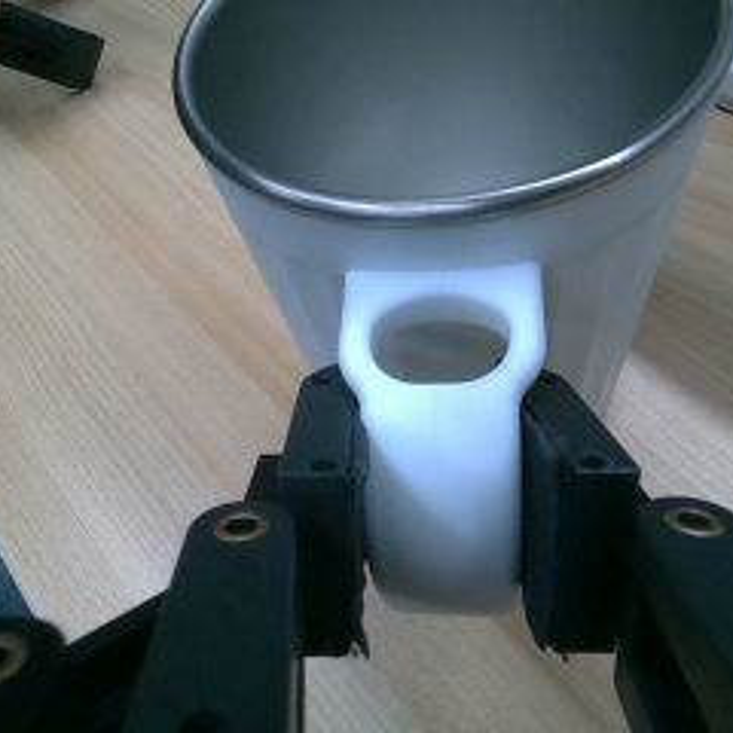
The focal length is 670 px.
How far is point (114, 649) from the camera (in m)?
0.062
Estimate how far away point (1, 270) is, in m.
0.237
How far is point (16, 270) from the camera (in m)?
0.236
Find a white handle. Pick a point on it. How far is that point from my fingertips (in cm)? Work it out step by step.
Where the fingertips would meet: at (427, 404), depth: about 11.2 cm
White handle: at (441, 496), depth: about 7.8 cm
Forward = object depth - fingertip depth = 7.8 - 11.2 = -3.4 cm
Right of the fingertips: about -0.1 cm
Down from the fingertips: about 0.9 cm
Straight-line distance = sqrt(forward^2 + right^2 + down^2) = sqrt((-3.4)^2 + (-0.1)^2 + 0.9^2) = 3.5 cm
